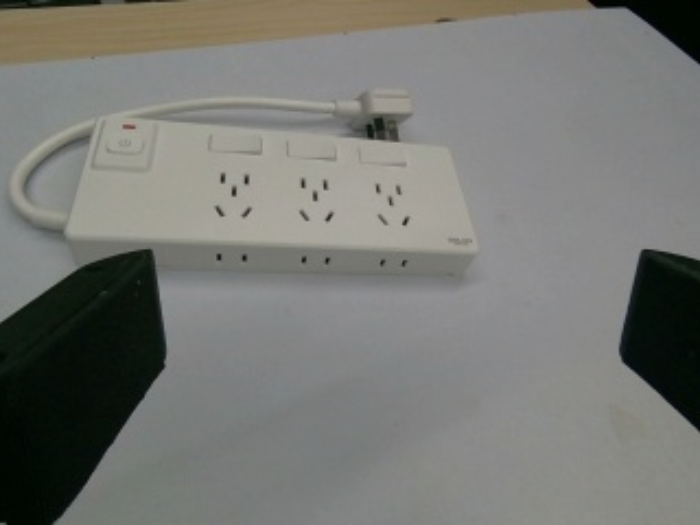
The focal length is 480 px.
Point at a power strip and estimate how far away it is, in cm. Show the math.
Position in the image: (239, 200)
Edge pixels: (79, 189), (463, 207)
Size in pixels = sqrt((463 - 79)^2 + (207 - 189)^2) = 384 px
Actual size: about 20.7 cm
Depth = focal length * actual size / size in pixels = 480 * 20.7 / 384 = 25.9 cm
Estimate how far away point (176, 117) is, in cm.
30.6
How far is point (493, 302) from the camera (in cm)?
27.9
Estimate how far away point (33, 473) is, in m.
0.06
